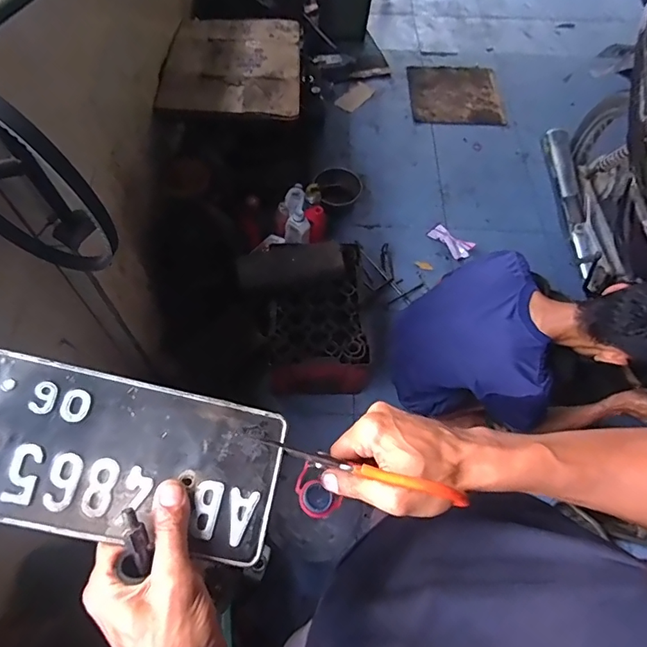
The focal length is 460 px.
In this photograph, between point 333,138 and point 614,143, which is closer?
point 614,143

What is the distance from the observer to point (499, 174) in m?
2.228

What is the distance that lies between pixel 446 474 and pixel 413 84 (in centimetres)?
259.7

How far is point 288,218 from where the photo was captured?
1.806m

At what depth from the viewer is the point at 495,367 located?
1.172m

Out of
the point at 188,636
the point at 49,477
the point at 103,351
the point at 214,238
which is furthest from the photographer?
the point at 214,238

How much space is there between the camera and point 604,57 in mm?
1593

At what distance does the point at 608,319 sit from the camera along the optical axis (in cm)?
105.8

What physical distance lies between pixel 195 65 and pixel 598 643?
1.866m

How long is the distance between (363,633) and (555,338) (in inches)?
35.84

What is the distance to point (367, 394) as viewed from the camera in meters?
1.632

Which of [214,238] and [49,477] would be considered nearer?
[49,477]

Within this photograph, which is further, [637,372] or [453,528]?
[637,372]

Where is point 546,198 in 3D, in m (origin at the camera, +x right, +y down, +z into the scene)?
(0.991, -0.563, 2.148)

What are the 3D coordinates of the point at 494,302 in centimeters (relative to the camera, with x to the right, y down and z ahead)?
(43.0, -5.5, 121.6)

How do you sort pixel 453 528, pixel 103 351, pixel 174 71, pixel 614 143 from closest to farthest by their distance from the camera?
1. pixel 453 528
2. pixel 103 351
3. pixel 174 71
4. pixel 614 143

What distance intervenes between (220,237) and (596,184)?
131.7 cm

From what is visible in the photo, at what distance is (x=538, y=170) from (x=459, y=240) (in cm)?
61.5

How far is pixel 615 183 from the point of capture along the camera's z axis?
165.9cm

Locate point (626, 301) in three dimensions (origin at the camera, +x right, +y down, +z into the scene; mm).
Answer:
(633, -48, 1026)

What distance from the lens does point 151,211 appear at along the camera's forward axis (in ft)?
4.321

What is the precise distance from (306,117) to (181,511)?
6.974 feet

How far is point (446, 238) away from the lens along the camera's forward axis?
6.524 feet
